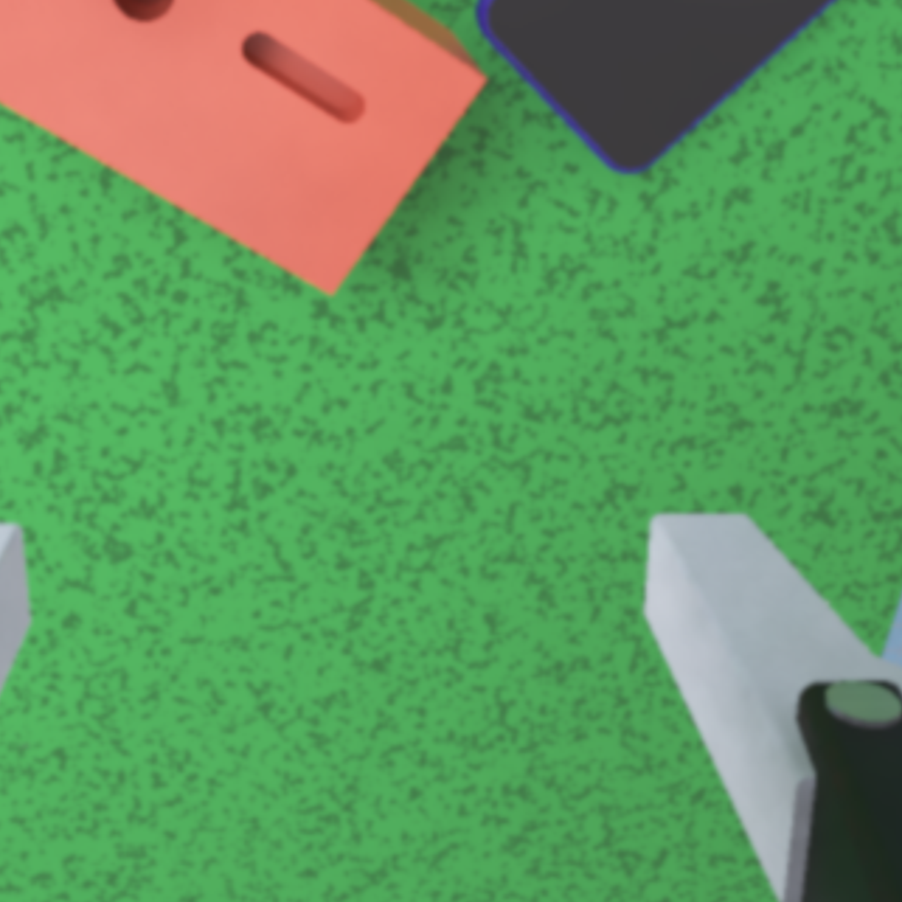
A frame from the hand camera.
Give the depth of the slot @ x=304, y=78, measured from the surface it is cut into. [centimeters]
1.3
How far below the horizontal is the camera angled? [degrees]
57
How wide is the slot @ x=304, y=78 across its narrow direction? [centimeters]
0.8
